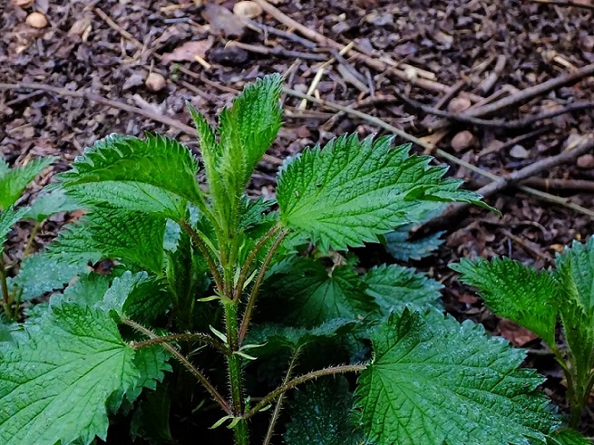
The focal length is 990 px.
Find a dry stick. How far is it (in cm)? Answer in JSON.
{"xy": [388, 128], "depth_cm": 63.5}
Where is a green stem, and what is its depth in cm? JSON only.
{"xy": [237, 411], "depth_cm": 40.8}
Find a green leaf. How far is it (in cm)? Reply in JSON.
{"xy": [46, 392], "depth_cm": 36.9}
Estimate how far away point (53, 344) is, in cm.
38.1
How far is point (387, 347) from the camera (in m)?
0.399
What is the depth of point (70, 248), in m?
0.447
